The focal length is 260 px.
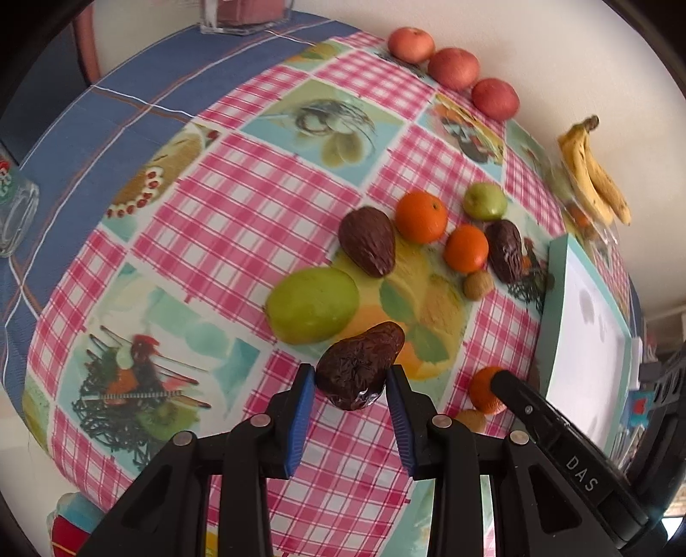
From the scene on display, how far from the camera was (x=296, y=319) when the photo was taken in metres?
0.121

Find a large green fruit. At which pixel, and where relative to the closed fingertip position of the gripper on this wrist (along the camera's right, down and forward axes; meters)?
(312, 310), offset (-0.016, -0.031, -0.007)

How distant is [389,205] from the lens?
7.47 inches

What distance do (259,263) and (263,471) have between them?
12.1 centimetres

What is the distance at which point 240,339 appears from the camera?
14.2 centimetres

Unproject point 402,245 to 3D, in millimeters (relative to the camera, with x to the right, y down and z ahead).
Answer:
(40, -40, 185)

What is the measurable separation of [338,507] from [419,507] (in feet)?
0.205

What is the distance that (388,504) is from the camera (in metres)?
0.137

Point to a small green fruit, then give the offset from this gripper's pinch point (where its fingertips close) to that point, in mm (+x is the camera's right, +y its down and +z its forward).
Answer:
[484,200], offset (112, -117, 51)

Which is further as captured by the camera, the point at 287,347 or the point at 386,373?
the point at 287,347

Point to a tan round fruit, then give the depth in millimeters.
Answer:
(478, 284), 175 millimeters

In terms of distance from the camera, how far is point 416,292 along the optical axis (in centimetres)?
18.0

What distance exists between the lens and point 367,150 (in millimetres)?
197

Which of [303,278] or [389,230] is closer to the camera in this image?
[303,278]

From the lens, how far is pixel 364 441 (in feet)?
0.481

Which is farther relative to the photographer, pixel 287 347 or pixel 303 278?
pixel 287 347

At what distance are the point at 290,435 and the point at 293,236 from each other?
126 millimetres

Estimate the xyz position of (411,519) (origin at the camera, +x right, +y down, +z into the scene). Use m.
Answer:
(0.046, 0.157, 0.137)

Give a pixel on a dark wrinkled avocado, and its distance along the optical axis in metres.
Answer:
(360, 364), 0.116 metres

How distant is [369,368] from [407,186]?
15.6 centimetres

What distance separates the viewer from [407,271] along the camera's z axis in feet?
0.595
